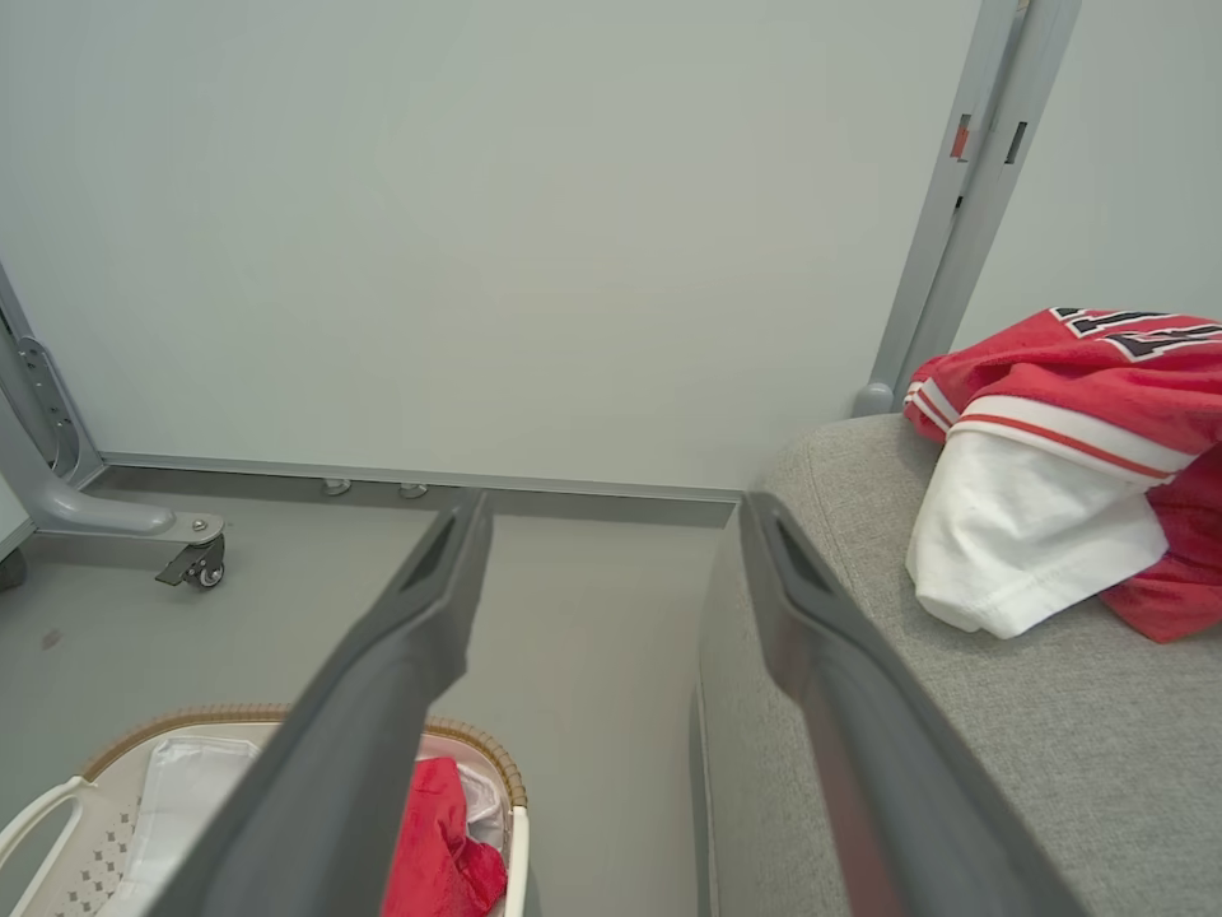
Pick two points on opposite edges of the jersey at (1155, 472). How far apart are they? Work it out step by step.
Physical size ≈ 13.9 cm
Edge pixels: (1152, 638), (1158, 312)
Size in pixels = √((1158 − 1152)² + (638 − 312)²) = 326 px
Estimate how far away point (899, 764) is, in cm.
6.1
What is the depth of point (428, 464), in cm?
78.3
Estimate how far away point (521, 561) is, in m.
0.769
